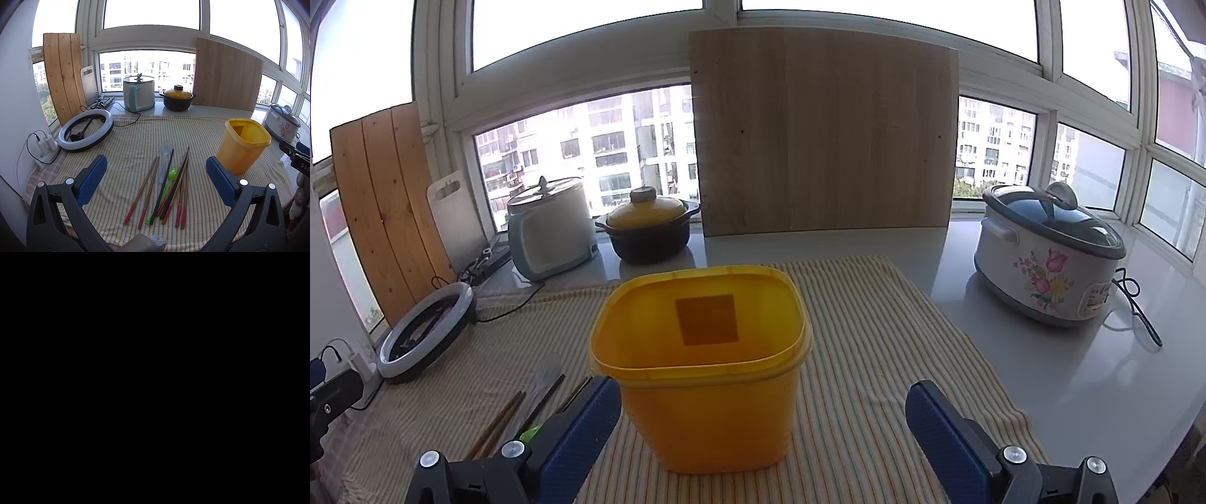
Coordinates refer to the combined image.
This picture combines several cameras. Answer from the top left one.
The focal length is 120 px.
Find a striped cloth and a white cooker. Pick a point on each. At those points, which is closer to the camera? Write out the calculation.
Striped cloth: at (126, 155), depth ~ 35.1 cm
White cooker: at (138, 93), depth ~ 53.4 cm
Compare the depths: 35.1 < 53.4
Closer to the camera: striped cloth
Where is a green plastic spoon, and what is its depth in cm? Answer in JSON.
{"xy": [168, 184], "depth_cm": 27.4}
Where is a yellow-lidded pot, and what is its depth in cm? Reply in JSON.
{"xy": [177, 99], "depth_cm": 56.5}
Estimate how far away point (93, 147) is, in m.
0.361
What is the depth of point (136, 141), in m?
0.406
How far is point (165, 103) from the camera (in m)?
0.623
